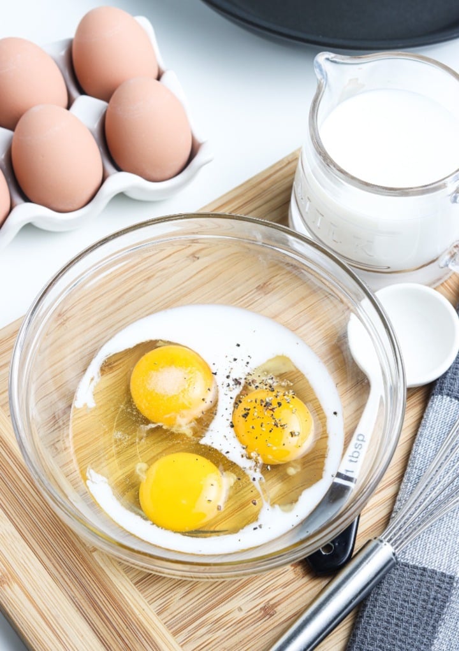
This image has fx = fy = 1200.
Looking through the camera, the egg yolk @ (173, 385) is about 0.548 metres away.
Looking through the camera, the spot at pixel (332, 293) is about 0.572 metres away.
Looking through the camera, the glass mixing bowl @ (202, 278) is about 0.581 metres away.
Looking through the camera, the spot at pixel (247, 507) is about 0.540 metres away.
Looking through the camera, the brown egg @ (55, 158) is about 0.565 metres away.
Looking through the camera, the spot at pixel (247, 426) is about 0.548 metres away.
